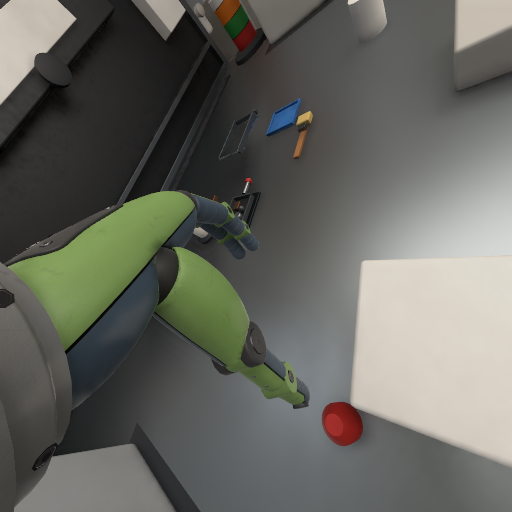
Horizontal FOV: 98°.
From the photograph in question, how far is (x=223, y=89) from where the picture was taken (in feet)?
5.804

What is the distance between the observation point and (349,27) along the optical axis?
96.8 centimetres

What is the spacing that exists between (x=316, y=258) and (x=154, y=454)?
747 mm

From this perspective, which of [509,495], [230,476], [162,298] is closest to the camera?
[162,298]

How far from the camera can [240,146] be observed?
868 mm

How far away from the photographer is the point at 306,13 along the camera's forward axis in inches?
50.84

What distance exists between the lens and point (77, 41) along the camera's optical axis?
1.216 metres

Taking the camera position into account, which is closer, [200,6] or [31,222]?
[31,222]

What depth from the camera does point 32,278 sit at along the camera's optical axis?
49 mm

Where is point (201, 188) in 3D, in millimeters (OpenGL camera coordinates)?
(-311, 385, -1252)

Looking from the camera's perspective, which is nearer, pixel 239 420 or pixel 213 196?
pixel 239 420

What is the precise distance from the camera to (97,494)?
1.647 feet

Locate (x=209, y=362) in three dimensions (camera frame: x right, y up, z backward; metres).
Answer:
(-0.141, -0.323, -0.666)

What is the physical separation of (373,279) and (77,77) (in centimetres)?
189.3

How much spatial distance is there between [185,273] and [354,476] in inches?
19.48

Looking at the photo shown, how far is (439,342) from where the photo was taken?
26.9 centimetres

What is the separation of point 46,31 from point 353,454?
81.23 inches

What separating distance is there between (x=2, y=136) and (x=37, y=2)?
2.346ft

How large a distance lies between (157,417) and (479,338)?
848mm

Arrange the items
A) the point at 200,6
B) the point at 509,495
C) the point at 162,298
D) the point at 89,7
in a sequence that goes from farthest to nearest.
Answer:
the point at 200,6 → the point at 89,7 → the point at 509,495 → the point at 162,298

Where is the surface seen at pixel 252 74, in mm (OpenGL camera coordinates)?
(-24, 1255, -1518)

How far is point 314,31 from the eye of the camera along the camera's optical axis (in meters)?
1.177

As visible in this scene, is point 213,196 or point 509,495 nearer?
point 509,495
